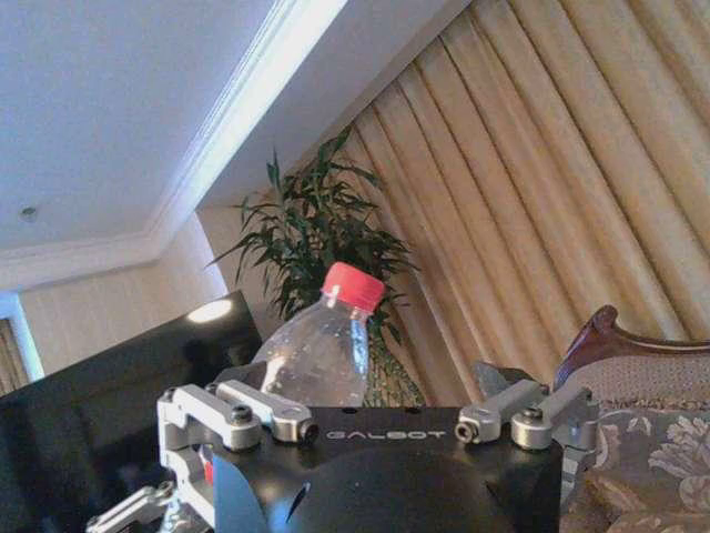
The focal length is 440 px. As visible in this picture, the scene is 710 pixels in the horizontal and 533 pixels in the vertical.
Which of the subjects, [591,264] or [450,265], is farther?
[450,265]

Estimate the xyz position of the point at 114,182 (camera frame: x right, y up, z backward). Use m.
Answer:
(-1.369, 0.509, -2.506)

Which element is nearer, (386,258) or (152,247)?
(386,258)

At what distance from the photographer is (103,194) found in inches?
100.98

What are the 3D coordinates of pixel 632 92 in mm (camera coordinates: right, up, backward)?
(1107, 696, -1687)

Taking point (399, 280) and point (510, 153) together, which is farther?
point (399, 280)

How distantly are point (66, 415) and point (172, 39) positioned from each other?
186.4cm

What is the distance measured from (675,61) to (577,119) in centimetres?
36.1

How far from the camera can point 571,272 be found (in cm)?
199.2

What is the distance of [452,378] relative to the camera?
257.8cm

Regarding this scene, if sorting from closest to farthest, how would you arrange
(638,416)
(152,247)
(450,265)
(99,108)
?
(638,416) → (99,108) → (450,265) → (152,247)

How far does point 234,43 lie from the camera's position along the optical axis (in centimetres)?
189.6

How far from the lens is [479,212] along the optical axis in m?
2.25

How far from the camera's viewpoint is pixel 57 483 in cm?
209.9

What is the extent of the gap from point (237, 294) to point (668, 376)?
196.4cm

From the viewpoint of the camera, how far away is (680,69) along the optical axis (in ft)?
5.18

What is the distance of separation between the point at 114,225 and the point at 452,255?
2287 millimetres

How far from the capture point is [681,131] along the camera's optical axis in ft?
5.28

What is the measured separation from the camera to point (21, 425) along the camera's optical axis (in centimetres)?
214.6

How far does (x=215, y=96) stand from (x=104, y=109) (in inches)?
20.29

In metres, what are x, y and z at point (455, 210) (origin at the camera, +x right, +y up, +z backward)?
(0.567, 0.323, -2.346)

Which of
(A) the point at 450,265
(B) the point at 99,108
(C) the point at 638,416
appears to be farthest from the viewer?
(A) the point at 450,265

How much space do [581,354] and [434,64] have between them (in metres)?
1.60
